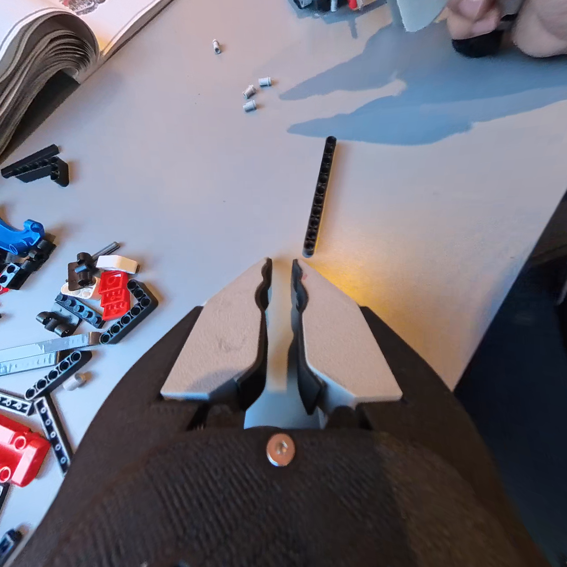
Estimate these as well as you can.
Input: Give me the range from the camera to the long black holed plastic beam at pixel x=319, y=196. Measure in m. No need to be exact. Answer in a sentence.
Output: Seen from the camera, the long black holed plastic beam at pixel x=319, y=196 lies at a depth of 0.16 m.
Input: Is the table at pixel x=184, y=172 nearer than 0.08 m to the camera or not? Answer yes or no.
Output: no
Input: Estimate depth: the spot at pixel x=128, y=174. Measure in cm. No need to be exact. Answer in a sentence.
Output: The distance between the lens and the spot at pixel x=128, y=174 is 19 cm.
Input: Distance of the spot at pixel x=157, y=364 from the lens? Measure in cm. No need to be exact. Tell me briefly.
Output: The depth of the spot at pixel x=157, y=364 is 7 cm.
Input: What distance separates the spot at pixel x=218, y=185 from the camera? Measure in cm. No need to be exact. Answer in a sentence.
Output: Looking through the camera, the spot at pixel x=218, y=185 is about 18 cm away.
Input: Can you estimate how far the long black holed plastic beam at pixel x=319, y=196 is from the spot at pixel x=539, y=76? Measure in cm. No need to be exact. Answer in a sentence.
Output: The direct distance between the spot at pixel x=539, y=76 and the long black holed plastic beam at pixel x=319, y=196 works out to 18 cm.
